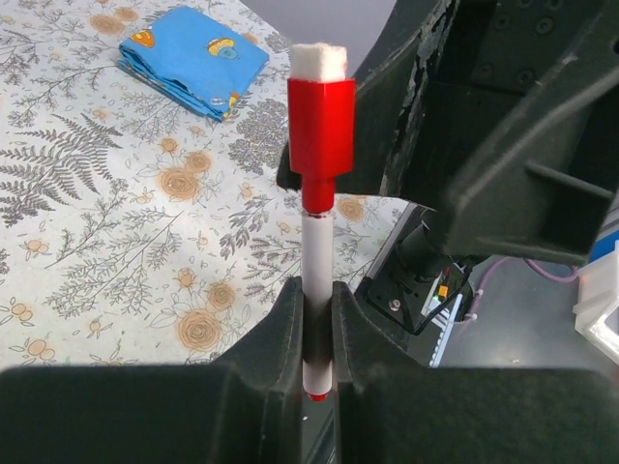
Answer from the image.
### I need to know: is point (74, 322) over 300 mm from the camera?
yes

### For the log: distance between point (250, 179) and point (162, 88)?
161 mm

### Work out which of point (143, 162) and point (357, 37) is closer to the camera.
point (143, 162)

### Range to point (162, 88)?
530 mm

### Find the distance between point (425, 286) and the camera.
527 mm

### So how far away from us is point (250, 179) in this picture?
520 mm

